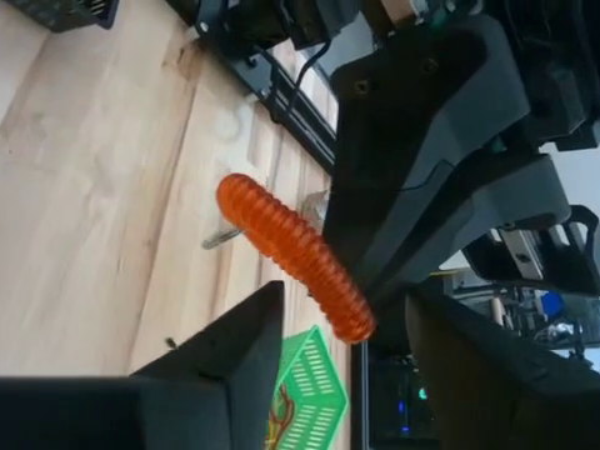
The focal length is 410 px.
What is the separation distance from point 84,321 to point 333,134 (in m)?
0.507

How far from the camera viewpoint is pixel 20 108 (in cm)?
28.3

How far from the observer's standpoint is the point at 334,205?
4.70 inches

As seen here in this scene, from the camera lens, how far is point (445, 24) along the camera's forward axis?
0.101m

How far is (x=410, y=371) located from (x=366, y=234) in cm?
264.8

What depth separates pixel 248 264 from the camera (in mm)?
460

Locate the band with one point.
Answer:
(288, 250)

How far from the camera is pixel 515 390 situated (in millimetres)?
59

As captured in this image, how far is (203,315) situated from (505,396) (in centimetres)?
35.3

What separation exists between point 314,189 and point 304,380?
28.9 cm

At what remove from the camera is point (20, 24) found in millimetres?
295

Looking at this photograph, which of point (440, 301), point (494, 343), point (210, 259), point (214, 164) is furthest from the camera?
point (214, 164)

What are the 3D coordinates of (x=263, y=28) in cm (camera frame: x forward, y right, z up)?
(46.2, -4.1, 22.3)

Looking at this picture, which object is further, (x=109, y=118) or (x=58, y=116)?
(x=109, y=118)

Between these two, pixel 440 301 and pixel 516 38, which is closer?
pixel 440 301

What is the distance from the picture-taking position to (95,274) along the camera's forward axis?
30.5 cm

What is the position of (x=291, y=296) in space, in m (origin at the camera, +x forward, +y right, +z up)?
(0.522, -0.010, -0.092)

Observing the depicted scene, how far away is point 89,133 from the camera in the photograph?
32.4cm
